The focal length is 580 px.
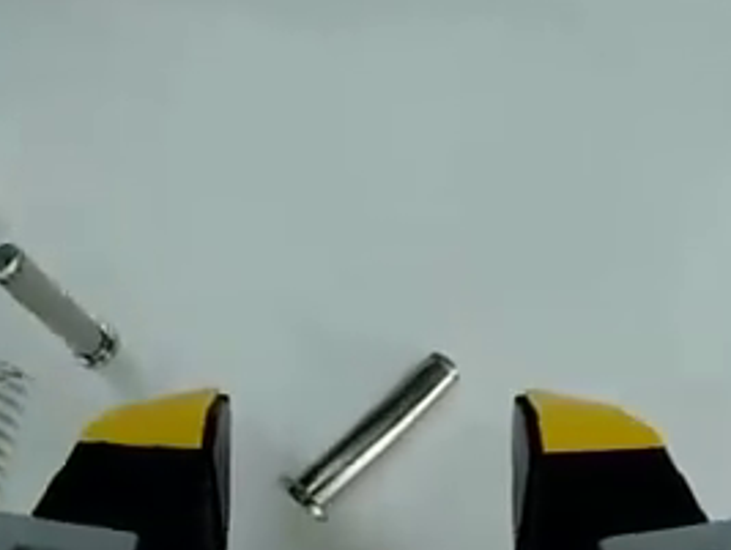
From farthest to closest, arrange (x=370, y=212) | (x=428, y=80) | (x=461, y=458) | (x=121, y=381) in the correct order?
(x=428, y=80)
(x=370, y=212)
(x=121, y=381)
(x=461, y=458)

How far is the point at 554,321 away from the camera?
17.6 cm

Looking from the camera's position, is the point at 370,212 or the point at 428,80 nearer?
the point at 370,212

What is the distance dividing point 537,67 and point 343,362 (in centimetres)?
15.2

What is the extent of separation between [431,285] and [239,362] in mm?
66

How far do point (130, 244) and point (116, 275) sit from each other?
0.53 inches

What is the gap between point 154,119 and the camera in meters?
0.24

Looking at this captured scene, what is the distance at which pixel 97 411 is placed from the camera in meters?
0.17

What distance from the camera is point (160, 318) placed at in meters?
0.19

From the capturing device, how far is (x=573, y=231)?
19.1cm

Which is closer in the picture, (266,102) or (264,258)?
(264,258)

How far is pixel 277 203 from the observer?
210mm

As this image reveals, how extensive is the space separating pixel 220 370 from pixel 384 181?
3.51 inches

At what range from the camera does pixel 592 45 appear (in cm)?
23.7

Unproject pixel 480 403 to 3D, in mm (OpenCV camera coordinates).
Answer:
(33, 39, 167)

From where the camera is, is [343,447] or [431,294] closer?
[343,447]

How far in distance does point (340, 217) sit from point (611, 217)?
0.316 ft

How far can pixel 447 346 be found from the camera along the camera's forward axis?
0.578 ft

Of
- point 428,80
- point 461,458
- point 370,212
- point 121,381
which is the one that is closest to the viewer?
point 461,458

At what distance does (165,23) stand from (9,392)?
8.15 inches

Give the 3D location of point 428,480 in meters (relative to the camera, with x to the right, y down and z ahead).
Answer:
(0.018, 0.059, 0.157)

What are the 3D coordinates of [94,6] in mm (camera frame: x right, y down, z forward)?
(-166, -156, 297)

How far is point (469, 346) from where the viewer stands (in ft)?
0.58
